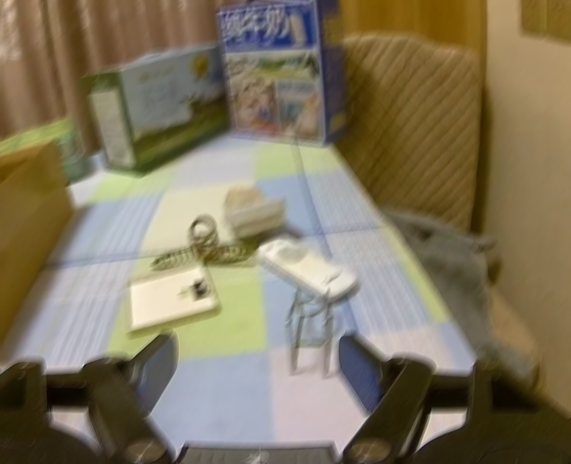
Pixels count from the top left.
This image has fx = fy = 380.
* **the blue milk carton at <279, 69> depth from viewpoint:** 67.3 centimetres.
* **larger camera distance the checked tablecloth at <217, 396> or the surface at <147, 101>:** The surface at <147, 101>.
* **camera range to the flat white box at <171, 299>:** 37.1 centimetres.
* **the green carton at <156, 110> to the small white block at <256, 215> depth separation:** 24.7 centimetres.
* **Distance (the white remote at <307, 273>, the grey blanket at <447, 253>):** 50.5 centimetres.
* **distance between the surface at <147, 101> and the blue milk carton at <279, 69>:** 24.8 centimetres.
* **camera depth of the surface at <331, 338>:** 31.3 centimetres.
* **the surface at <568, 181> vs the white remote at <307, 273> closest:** The white remote at <307, 273>.
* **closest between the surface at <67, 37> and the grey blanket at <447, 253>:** The grey blanket at <447, 253>.
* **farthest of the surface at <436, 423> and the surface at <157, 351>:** The surface at <436, 423>.
